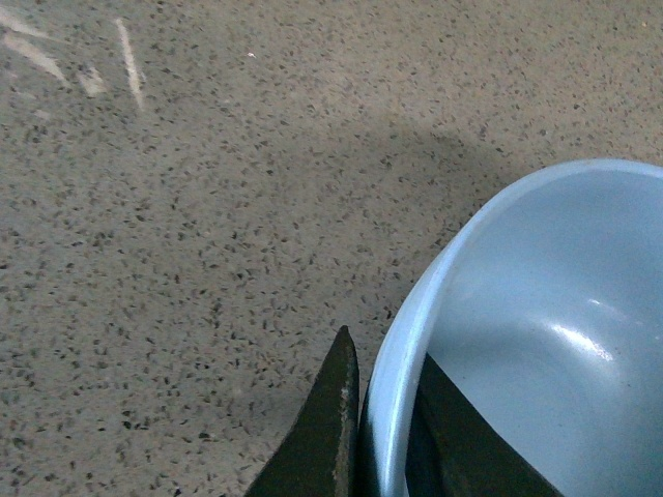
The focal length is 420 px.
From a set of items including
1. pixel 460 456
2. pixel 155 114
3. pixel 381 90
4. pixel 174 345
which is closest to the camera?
pixel 460 456

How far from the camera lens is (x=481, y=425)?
0.219 ft

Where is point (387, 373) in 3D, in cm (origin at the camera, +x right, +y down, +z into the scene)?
(1.0, 2.2, 7.5)

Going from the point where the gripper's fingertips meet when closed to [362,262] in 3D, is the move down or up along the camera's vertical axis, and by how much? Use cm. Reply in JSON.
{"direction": "up", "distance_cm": 1.9}

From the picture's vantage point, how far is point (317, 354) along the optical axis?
136 mm

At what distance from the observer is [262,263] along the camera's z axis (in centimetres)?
14.1

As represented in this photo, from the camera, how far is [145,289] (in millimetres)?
131

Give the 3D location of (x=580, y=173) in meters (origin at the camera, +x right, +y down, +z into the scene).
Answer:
(0.055, -0.018, 0.091)

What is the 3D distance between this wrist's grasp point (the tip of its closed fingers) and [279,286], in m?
0.048

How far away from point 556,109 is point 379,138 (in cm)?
9.1

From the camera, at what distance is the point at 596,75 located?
203 mm

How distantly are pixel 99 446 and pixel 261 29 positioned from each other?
0.162 m

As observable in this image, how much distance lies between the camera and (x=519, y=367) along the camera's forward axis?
0.130m

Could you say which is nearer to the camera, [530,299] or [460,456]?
[460,456]

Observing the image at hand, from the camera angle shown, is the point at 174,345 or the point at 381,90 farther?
the point at 381,90

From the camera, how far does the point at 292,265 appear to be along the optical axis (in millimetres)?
143

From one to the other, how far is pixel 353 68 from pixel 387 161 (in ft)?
0.146

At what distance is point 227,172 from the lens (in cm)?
14.9

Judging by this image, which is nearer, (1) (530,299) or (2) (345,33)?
(1) (530,299)

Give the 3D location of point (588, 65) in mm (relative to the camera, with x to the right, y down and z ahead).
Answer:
(129, -94, 204)

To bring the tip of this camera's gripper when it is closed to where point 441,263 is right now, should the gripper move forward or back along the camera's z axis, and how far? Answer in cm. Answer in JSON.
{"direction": "back", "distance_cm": 2.4}

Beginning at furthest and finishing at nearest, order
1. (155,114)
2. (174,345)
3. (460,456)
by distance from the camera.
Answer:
(155,114) > (174,345) > (460,456)

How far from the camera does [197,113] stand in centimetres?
15.3

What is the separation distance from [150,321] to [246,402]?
39 millimetres

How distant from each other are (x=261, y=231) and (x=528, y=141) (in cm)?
12.5

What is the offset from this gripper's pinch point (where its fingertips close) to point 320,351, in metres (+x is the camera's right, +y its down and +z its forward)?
(-0.012, 0.011, 0.035)

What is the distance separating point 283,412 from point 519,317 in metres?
0.080
